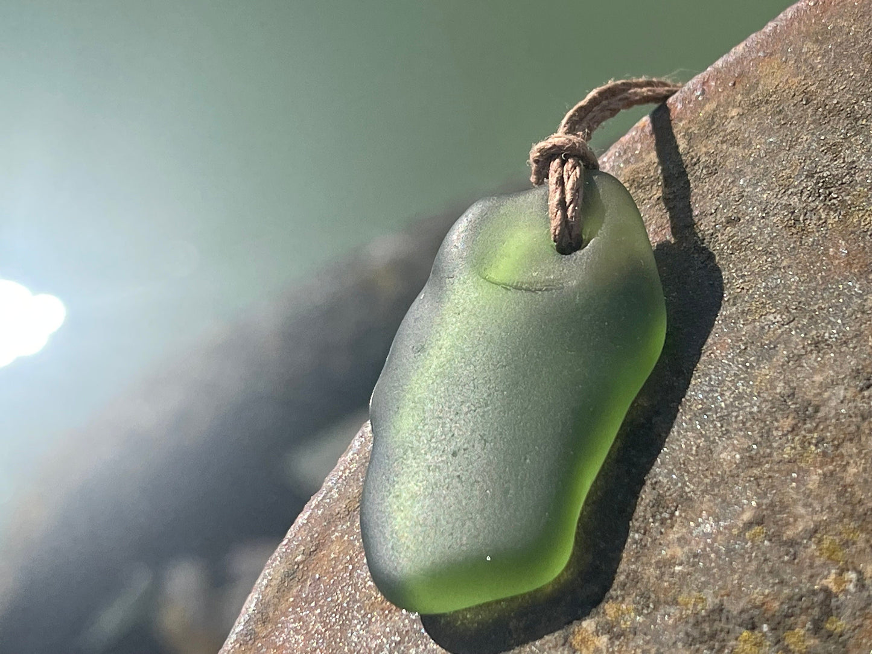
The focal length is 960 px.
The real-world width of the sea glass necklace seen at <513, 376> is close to 0.7 in.
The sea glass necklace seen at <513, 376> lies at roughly 2.6 in from the camera.
